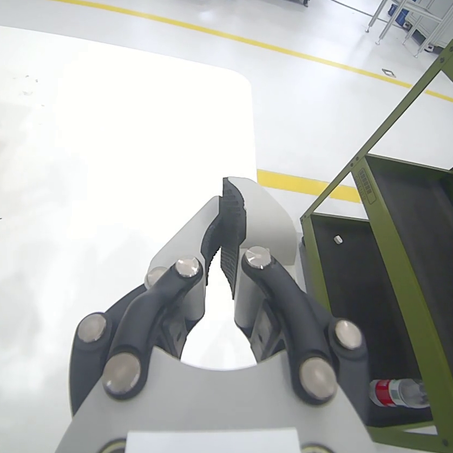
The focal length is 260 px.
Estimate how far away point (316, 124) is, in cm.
160.8
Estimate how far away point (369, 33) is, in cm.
285.9
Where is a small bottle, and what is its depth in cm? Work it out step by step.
Pixel: (398, 392)
Edge pixels: (399, 379), (399, 407)
Size in pixels = 407 - 379 = 28 px
Actual size ~ 6.5 cm
Distance from the camera = focal length * actual size / size in pixels = 260 * 6.5 / 28 = 60.4 cm
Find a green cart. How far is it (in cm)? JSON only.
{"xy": [430, 247], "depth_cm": 63.0}
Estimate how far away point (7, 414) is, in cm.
19.3
